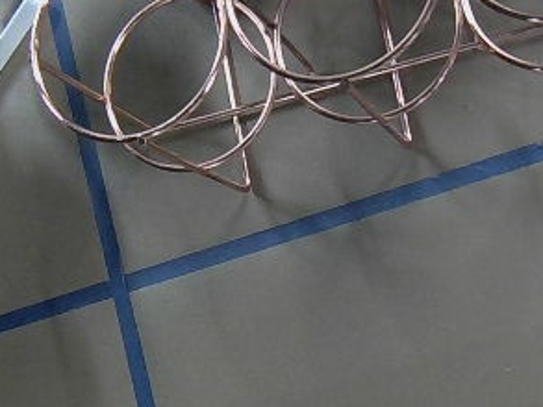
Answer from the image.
Comparing pixel (x=95, y=193) and pixel (x=527, y=271), the more distant object is pixel (x=95, y=193).
Relative to the camera, pixel (x=440, y=337) sits at a depth of forty-one centimetres.
The distance from pixel (x=527, y=271) to pixel (x=95, y=193) is twenty-four centimetres.
Measured from the camera, pixel (x=469, y=37) is forty-three centimetres away.
The distance of pixel (x=456, y=132) from pixel (x=467, y=359) is about eleven centimetres.
Measured from the camera, pixel (x=467, y=359) is forty centimetres away.
